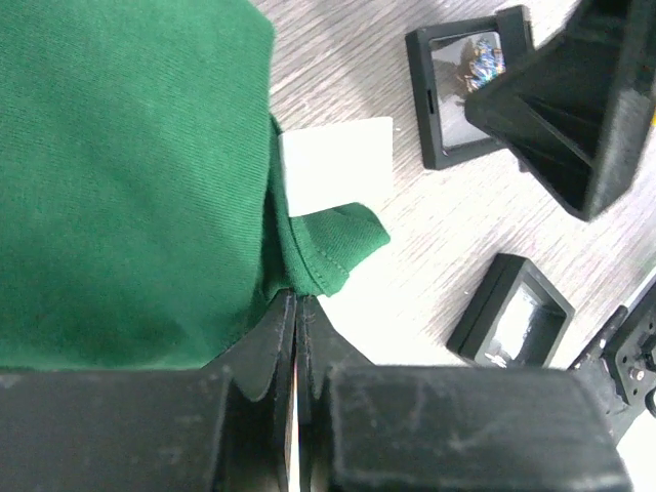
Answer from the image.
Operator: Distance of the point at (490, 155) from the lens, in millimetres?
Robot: 264 millimetres
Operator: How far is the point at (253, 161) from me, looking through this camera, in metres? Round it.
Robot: 0.12 metres
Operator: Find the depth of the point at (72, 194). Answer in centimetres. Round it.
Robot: 11 centimetres
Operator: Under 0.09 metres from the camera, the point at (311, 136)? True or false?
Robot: False
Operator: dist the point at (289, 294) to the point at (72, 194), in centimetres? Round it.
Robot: 7 centimetres
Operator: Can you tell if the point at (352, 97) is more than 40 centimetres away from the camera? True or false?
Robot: False
